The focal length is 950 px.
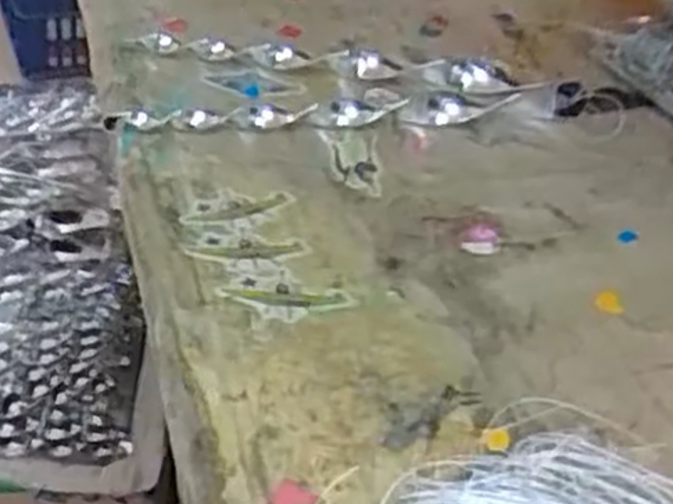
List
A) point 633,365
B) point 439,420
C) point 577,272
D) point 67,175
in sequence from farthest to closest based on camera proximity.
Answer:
1. point 67,175
2. point 577,272
3. point 633,365
4. point 439,420

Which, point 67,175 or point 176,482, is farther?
point 67,175

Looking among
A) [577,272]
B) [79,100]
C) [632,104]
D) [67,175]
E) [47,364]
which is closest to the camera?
[577,272]

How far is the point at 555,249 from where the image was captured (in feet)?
1.666

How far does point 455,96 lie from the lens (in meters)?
0.604

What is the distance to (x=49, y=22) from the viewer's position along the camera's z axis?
1828 mm

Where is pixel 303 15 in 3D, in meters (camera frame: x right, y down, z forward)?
(-0.025, -0.177, 0.701)

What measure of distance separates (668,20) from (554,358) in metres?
0.337

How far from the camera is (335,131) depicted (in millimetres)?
571

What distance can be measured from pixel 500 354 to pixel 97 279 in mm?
542

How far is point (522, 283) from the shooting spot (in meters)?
0.484

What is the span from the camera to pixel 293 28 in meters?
0.670

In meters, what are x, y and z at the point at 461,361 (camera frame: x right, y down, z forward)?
(0.055, 0.049, 0.432)

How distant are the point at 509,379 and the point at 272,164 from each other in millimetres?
186

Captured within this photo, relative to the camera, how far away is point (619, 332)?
462mm

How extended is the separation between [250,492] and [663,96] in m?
0.407

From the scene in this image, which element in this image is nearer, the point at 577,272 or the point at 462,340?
the point at 462,340

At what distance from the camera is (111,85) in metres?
0.577

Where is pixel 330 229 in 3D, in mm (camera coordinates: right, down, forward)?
(-3, -12, 494)

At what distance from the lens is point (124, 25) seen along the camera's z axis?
0.648 meters

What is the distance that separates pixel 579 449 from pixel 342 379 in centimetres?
10.0

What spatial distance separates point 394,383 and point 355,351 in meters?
0.023

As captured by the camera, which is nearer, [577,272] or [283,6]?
[577,272]
